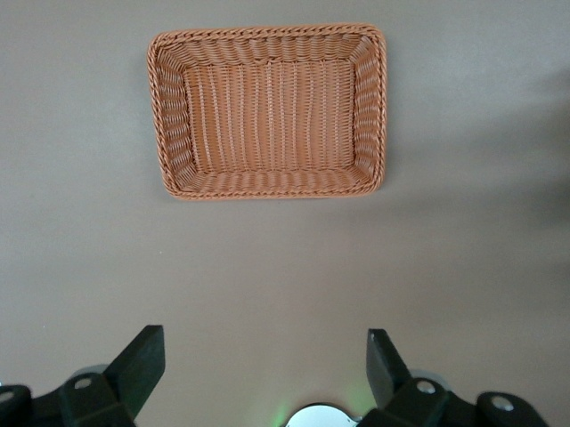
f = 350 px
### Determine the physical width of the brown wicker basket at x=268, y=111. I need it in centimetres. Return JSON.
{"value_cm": 24.5}

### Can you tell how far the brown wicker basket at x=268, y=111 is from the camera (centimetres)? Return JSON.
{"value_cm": 56.5}

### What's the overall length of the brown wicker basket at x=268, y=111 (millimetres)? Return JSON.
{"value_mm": 343}

